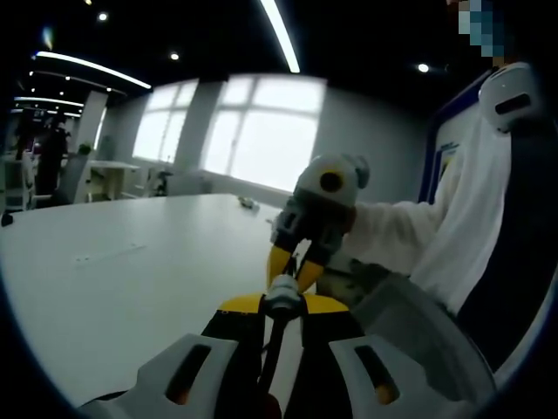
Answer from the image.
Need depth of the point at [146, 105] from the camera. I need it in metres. Maybe 2.850 metres.
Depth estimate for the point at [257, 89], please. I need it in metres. The point at [257, 89] sits about 2.386 metres away.
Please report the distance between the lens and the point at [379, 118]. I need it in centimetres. Approximately 202.4 centimetres.
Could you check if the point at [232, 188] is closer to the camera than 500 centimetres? Yep
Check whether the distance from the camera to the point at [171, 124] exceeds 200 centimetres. Yep
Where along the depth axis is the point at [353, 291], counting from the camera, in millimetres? 1918 millimetres, roughly.
